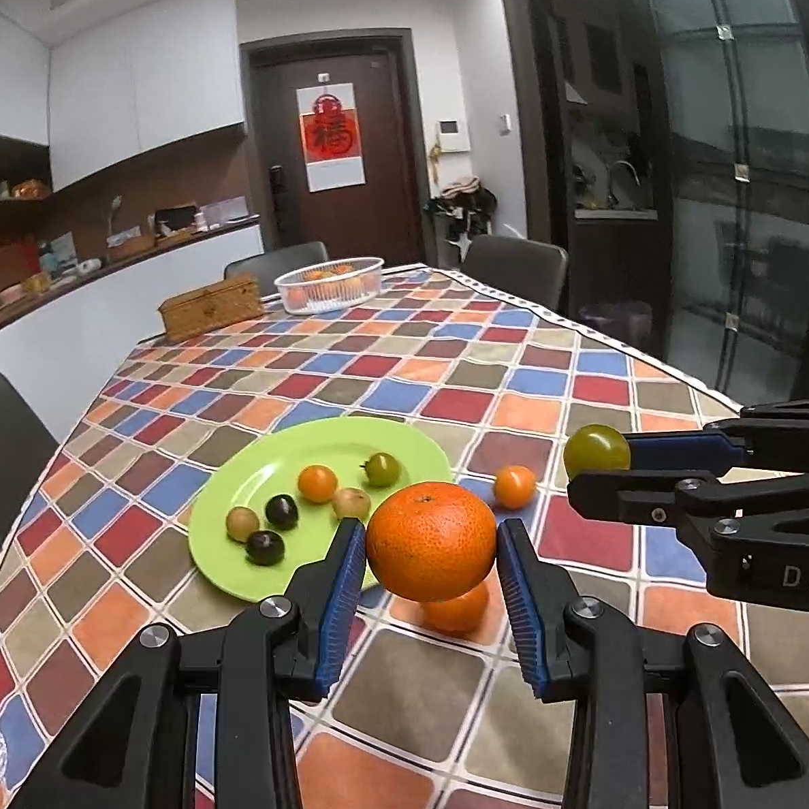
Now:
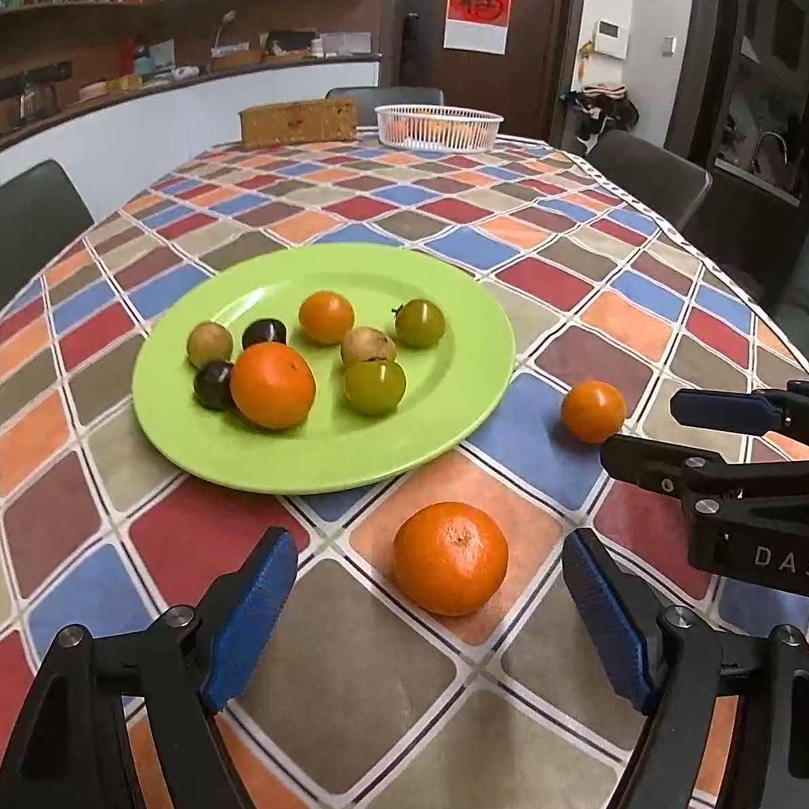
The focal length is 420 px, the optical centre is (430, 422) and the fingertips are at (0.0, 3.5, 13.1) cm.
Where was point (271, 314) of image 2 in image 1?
[278, 491]
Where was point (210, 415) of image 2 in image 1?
[268, 569]
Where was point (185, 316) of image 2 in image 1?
[210, 507]
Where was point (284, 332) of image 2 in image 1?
[293, 501]
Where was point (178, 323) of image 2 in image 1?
[207, 513]
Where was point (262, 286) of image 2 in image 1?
[257, 472]
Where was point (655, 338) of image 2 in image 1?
[549, 415]
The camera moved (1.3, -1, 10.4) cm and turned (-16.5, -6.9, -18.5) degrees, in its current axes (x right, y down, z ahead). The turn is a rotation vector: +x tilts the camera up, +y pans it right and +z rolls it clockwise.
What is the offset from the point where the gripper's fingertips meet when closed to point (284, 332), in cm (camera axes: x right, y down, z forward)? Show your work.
In image 1: (293, 501)
Lens distortion: small
With the camera's turn undone = (293, 501) rotated by (16.5, 6.9, 18.5) degrees = (348, 342)
Parallax in x = 348 - 284 = 64 px
Pixels from centre = 348 - 430 = -82 px
Depth = (focal length × move right - pixels from centre × move ahead) / parallax = (420 × 1.3 - (-82) × 10.4) / 64 = (546 - (-852.8)) / 64 = 1398.8 / 64 = 21.9 cm
Right of the camera ≈ -8.1 cm
Down from the camera ≈ -5.0 cm
Offset = (right, down, depth) - fingertips = (-8.1, -5.0, 21.9) - (0.0, 3.5, 13.1) = (-8.1, -8.5, 8.8) cm
Would the fingertips close on that exact spot? no
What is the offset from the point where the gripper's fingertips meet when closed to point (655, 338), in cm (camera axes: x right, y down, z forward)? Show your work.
In image 1: (549, 415)
Lens distortion: too large to triangulate
Depth ≈ 28.4 cm
Right of the camera ≈ 17.3 cm
Down from the camera ≈ -6.4 cm
Offset = (right, down, depth) - fingertips = (17.3, -6.4, 28.4) - (0.0, 3.5, 13.1) = (17.3, -9.9, 15.3) cm
Would the fingertips close on that exact spot? no
